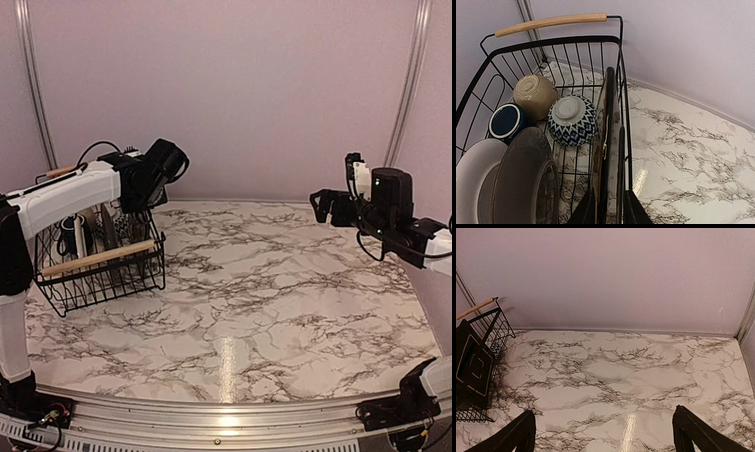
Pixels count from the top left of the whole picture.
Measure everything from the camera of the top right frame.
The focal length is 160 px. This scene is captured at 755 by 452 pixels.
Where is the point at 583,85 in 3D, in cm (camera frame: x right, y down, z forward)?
(-6.9, -8.1, 42.0)

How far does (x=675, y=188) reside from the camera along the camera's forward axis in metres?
0.282

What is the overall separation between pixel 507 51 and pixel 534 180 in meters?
0.312

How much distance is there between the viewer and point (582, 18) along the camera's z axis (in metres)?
0.259

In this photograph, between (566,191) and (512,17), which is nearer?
(566,191)

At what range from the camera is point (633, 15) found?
0.286 m

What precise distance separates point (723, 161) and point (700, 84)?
0.201 m

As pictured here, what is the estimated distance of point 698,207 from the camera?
256 mm

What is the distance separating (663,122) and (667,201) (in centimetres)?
18.1

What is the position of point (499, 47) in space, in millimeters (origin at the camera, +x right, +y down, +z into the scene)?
(-301, -188, 334)

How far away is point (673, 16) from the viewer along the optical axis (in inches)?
9.84

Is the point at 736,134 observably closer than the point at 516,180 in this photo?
No

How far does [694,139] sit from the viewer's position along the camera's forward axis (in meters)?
0.337

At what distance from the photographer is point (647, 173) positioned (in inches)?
11.86

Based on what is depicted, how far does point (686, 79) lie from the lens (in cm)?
36.0

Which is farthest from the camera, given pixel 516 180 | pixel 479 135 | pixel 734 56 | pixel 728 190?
pixel 479 135

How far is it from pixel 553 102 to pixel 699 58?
13.49 inches
